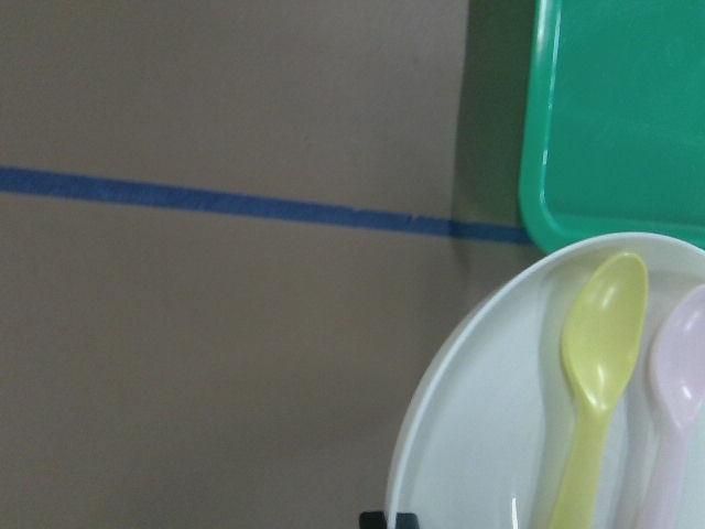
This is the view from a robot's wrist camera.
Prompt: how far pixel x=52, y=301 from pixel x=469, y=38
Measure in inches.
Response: 9.5 inches

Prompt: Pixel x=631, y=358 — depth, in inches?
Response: 7.4 inches

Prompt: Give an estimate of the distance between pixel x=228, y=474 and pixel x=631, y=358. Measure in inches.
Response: 7.2 inches

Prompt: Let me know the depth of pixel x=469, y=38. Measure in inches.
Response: 10.8 inches

